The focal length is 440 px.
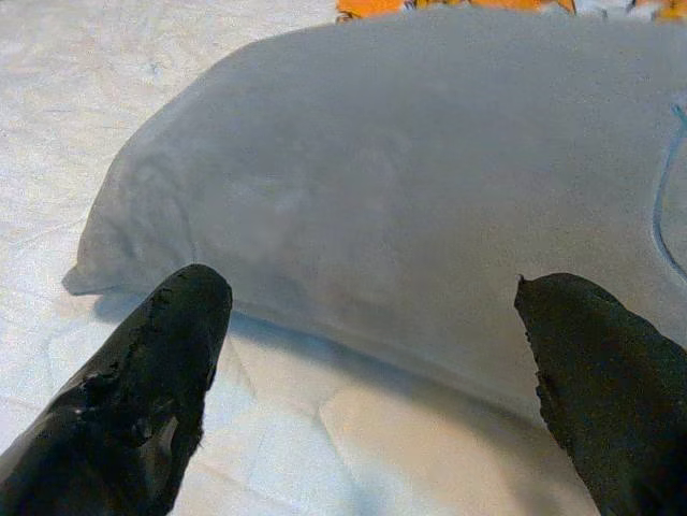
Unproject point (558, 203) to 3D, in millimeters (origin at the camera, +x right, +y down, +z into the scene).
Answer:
(80, -18, 158)

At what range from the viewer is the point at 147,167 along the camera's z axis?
23.5cm

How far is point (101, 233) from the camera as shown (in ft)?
0.840

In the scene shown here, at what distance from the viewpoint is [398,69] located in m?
0.209

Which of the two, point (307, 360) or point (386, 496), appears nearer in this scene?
point (386, 496)

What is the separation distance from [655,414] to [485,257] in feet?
0.342

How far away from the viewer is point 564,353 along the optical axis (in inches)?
3.28

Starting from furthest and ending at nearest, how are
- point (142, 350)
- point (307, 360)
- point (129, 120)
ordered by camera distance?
1. point (129, 120)
2. point (307, 360)
3. point (142, 350)

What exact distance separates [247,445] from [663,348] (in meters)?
0.221

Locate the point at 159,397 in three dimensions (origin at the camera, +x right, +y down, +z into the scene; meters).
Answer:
(-0.027, 0.022, 0.065)

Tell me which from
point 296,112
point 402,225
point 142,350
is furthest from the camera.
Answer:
point 296,112

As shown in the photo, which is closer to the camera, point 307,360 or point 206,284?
point 206,284

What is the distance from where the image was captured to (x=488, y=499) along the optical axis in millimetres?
215

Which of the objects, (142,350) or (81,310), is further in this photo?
(81,310)

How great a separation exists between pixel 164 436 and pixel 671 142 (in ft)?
0.598

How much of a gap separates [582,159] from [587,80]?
0.043m

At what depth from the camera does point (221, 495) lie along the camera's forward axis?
0.736 feet

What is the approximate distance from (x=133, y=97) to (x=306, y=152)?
0.455 meters

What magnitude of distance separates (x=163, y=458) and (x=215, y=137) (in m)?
0.183

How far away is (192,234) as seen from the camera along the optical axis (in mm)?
222

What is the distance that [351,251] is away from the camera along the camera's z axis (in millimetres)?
185

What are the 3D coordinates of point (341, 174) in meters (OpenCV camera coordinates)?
(0.001, -0.035, 0.192)

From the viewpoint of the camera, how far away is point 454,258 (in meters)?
0.167
